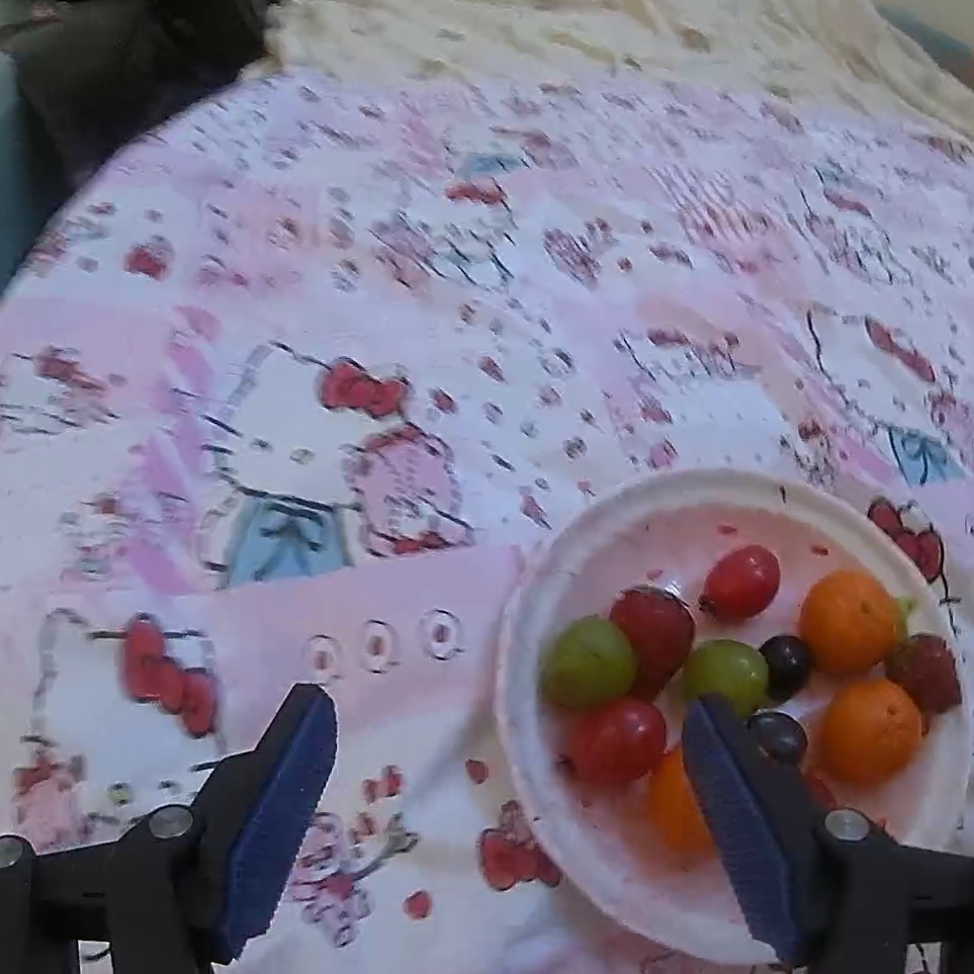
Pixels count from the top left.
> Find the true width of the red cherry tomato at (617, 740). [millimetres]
About 34 mm.
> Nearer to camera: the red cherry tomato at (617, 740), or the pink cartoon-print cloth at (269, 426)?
The red cherry tomato.
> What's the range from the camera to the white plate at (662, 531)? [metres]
About 0.253 m.
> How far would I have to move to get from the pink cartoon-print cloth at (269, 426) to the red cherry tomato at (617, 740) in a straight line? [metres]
About 0.197 m.
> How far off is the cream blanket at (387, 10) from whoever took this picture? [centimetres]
About 78.5 cm.
